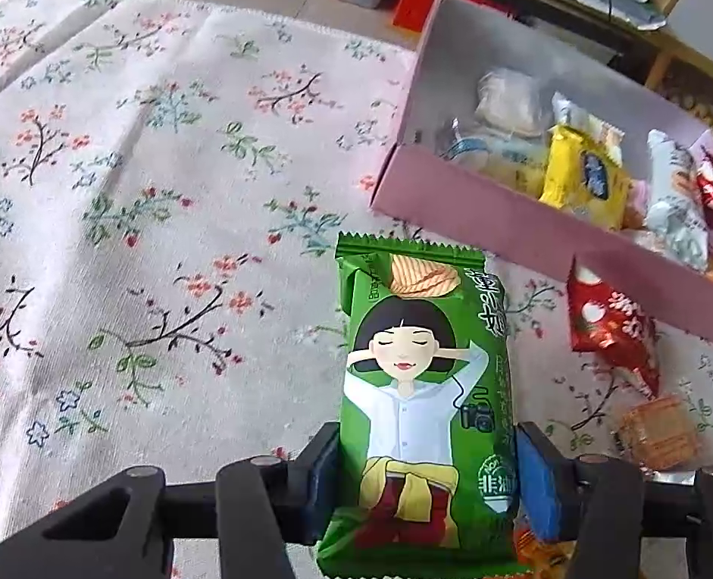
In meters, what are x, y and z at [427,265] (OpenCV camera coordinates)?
(0.021, -0.007, 0.169)

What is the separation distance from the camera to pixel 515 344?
26.4 cm

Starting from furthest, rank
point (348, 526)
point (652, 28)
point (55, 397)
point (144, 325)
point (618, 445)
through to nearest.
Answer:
point (652, 28)
point (618, 445)
point (144, 325)
point (55, 397)
point (348, 526)

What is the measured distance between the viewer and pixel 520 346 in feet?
0.866

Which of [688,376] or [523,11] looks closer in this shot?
[688,376]

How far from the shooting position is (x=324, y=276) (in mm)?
256

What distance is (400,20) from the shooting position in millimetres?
1029

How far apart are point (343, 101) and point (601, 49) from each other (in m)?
0.939

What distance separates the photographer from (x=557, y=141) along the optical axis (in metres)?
0.314

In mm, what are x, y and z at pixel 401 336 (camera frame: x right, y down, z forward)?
(12, 12, 151)

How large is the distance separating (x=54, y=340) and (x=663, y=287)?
0.304 metres

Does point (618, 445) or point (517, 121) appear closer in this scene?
point (618, 445)

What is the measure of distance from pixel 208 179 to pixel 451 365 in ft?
0.584

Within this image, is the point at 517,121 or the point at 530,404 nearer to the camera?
the point at 530,404

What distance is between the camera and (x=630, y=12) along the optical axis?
0.890 m

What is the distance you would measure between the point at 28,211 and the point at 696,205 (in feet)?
1.172

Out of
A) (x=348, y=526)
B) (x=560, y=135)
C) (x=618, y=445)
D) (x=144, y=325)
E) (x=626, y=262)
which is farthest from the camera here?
(x=560, y=135)

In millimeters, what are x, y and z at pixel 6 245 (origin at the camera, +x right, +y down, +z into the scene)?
(-162, -21, 223)

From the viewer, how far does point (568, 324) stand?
0.256 m

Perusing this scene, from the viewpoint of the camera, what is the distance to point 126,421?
19.7 centimetres

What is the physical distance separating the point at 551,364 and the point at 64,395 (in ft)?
0.723

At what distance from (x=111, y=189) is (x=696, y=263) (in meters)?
0.309

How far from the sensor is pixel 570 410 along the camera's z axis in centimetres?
25.1
